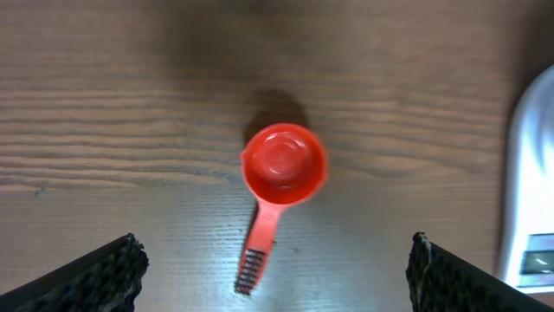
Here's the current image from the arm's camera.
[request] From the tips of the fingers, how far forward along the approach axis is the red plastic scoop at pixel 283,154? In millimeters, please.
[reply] 137 millimeters.
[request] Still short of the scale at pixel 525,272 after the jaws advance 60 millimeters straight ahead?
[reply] Yes.
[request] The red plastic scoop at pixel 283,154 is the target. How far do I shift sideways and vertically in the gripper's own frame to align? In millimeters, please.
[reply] 4 millimeters to the right / 28 millimeters down.
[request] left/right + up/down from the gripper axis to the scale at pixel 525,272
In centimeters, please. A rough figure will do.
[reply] 23 centimeters to the right / 14 centimeters down.
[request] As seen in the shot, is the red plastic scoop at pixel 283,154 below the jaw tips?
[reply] No.
